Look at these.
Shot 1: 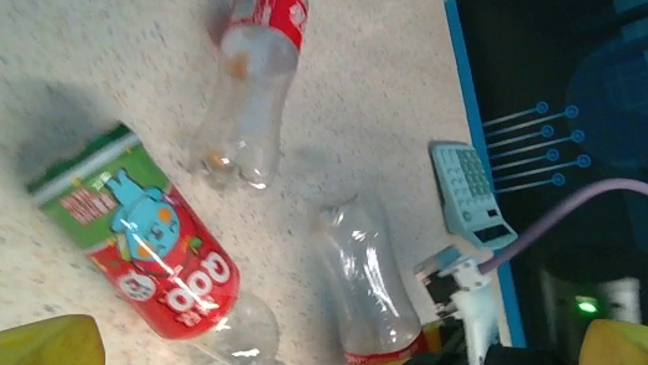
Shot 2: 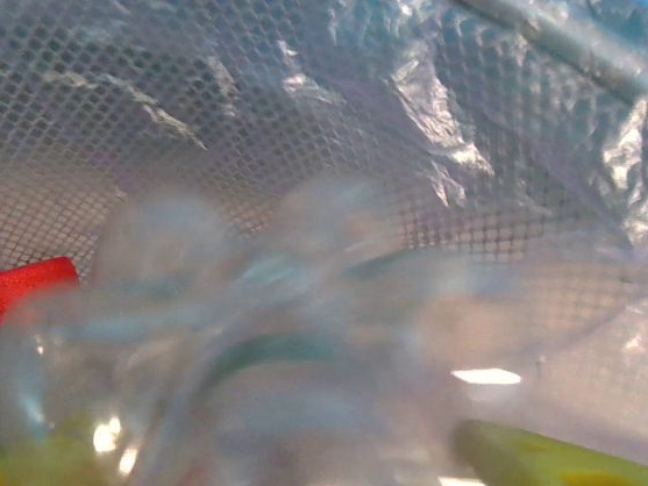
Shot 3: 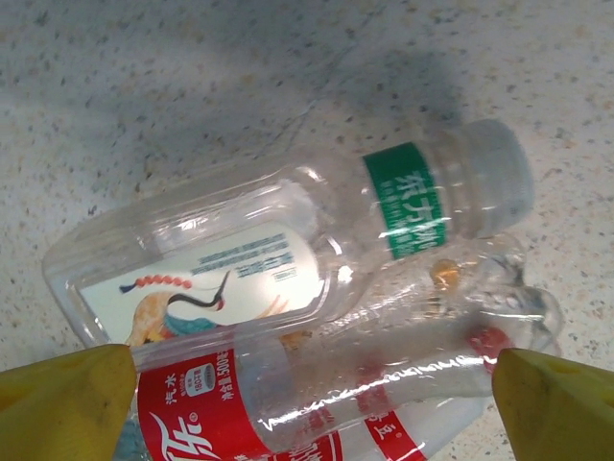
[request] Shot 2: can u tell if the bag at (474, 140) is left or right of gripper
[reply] I'm going with right.
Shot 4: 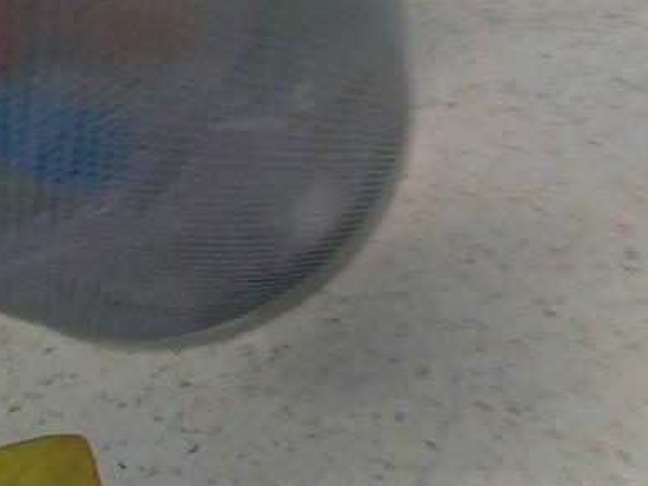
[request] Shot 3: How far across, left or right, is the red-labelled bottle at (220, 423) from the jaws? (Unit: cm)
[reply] 3.4 cm to the left to line up with the red-labelled bottle at (220, 423).
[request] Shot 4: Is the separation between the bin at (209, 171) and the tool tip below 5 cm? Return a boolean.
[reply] False
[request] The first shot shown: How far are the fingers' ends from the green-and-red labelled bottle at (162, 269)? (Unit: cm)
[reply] Approximately 19.0 cm.
